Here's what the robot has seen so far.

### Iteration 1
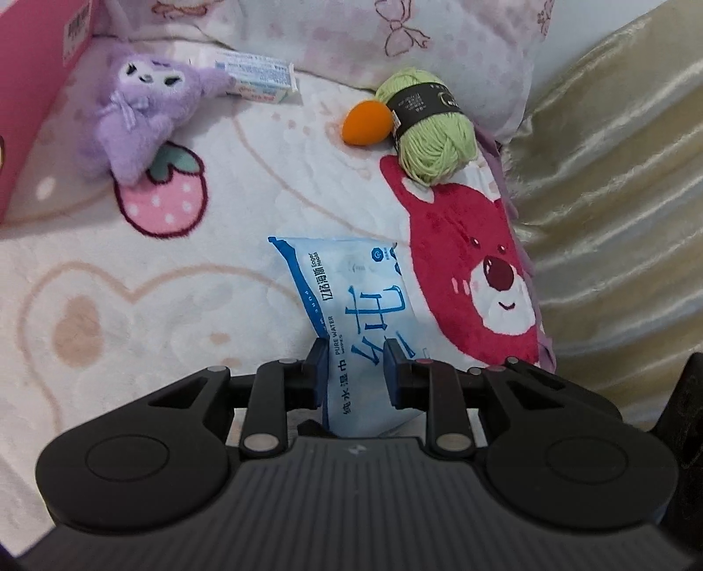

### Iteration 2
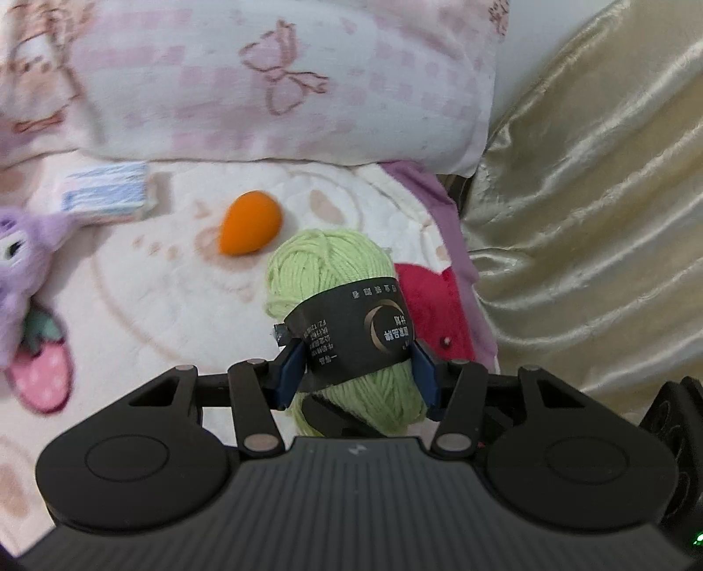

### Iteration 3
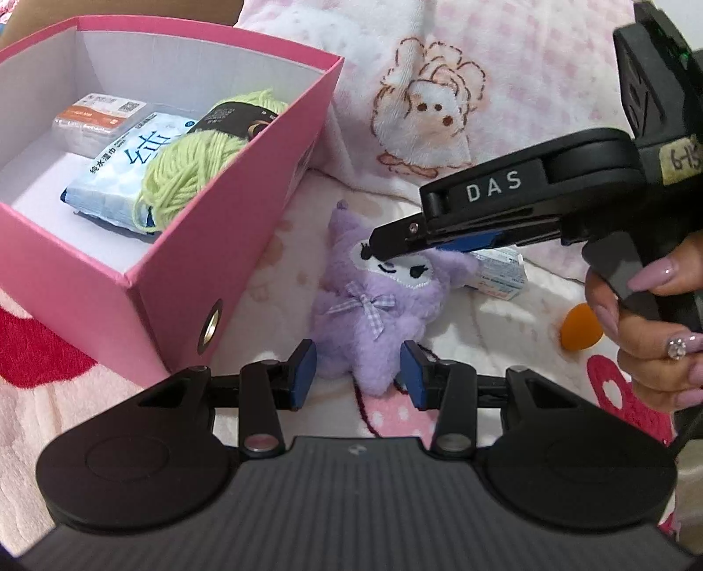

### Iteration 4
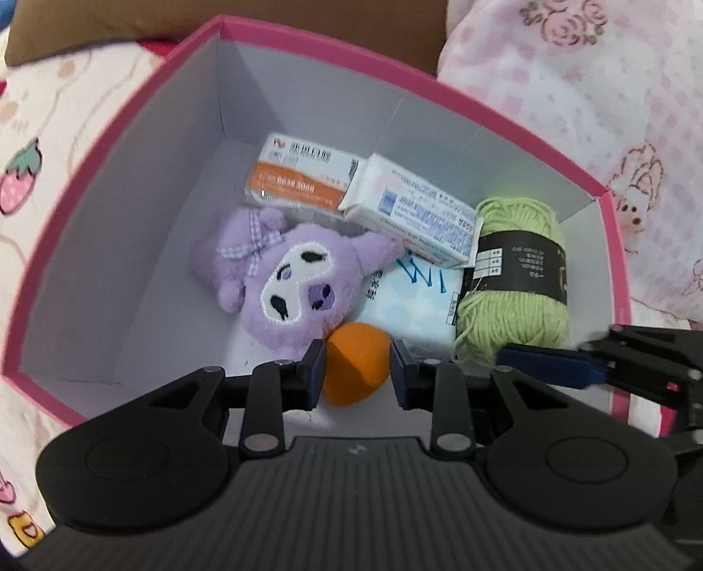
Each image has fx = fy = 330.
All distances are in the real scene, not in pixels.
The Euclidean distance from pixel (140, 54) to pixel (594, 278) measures 46.2 centimeters.
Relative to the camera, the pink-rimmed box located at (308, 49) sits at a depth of 15.0 centimeters.
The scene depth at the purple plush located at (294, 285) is 17.1 centimeters.
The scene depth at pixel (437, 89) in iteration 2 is 25.7 centimeters.
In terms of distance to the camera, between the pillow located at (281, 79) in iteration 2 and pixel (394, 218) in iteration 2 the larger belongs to pixel (394, 218) in iteration 2.
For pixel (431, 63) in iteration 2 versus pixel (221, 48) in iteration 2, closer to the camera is pixel (221, 48) in iteration 2.
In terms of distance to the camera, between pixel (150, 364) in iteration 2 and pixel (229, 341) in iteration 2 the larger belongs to pixel (229, 341) in iteration 2.
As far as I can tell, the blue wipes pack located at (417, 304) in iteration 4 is 20.8 centimeters from the camera.
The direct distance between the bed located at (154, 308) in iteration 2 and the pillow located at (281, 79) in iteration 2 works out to 19.0 centimeters.
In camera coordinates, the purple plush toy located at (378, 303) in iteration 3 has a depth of 18.0 centimeters.
